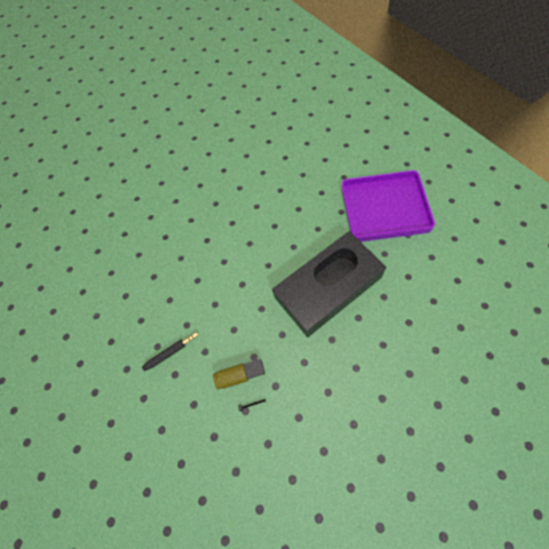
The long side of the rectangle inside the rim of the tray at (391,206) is 7 centimetres.
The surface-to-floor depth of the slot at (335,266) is 2 centimetres.
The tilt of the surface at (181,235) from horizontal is 0°.
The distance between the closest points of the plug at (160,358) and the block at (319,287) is 7 centimetres.
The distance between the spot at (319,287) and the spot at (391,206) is 12 centimetres.
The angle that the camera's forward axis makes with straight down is 24°.
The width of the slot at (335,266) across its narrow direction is 2 centimetres.
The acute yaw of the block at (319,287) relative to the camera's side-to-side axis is 37°.
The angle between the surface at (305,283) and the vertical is 90°.
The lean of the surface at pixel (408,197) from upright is 90°.
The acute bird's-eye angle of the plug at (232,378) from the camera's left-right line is 15°.
